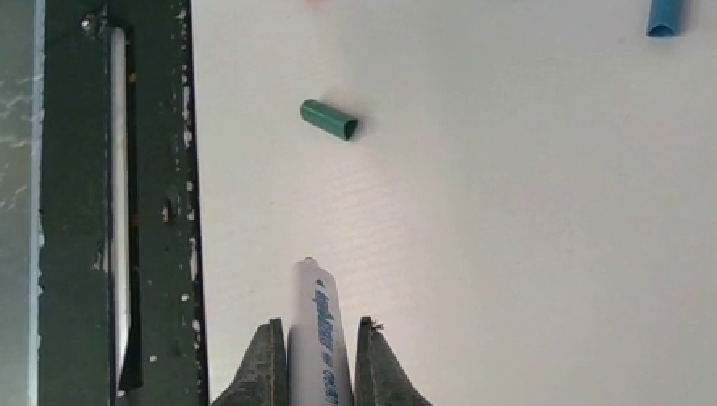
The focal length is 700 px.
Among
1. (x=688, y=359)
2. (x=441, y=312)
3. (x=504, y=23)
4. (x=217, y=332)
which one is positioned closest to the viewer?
(x=688, y=359)

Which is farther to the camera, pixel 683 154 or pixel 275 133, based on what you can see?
pixel 275 133

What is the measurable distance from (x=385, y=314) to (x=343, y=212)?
5.7 centimetres

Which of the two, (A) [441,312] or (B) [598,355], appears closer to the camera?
(B) [598,355]

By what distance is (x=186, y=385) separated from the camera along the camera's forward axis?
0.36 m

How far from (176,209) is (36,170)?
12.4 centimetres

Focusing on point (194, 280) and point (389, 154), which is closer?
point (389, 154)

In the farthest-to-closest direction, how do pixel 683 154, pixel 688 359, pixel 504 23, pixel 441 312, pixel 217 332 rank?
pixel 217 332
pixel 504 23
pixel 441 312
pixel 683 154
pixel 688 359

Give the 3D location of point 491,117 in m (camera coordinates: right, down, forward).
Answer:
(0.062, -0.039, 0.334)

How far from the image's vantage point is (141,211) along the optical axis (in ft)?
1.34

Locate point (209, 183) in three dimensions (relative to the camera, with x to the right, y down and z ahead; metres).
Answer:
(-0.085, -0.010, 0.395)

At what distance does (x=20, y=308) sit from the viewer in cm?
42.9

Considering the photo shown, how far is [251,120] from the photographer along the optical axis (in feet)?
1.29

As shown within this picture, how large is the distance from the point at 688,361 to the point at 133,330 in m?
0.28

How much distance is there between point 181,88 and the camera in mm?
420

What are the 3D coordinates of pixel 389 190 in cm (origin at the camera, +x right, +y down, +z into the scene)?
(1.5, -0.6, 34.6)

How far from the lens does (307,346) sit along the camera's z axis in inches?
5.29

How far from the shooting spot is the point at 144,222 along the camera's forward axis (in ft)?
1.33

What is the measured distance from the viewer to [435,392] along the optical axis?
1.013 feet

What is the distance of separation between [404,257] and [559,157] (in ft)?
0.27

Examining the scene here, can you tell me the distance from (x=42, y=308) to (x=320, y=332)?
33.6 cm

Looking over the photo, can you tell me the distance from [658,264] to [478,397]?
93 millimetres

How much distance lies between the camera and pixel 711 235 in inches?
11.05
